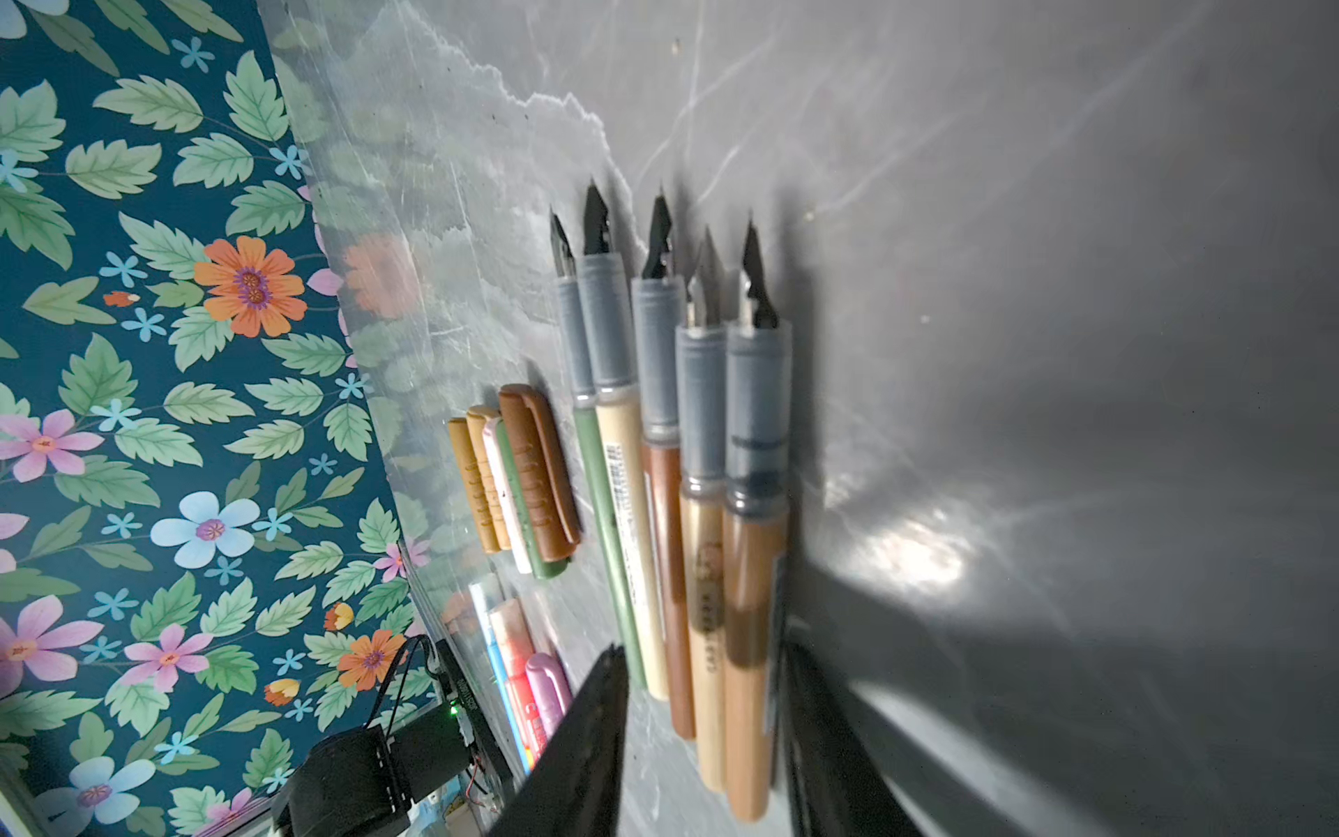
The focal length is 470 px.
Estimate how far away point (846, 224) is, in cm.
6.7
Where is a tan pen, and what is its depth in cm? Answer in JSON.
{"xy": [760, 335], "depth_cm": 7.6}
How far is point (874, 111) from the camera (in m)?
0.061
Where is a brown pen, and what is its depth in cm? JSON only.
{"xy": [657, 294], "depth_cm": 9.0}
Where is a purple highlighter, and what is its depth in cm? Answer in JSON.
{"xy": [546, 675], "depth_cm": 22.1}
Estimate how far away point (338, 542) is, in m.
0.657
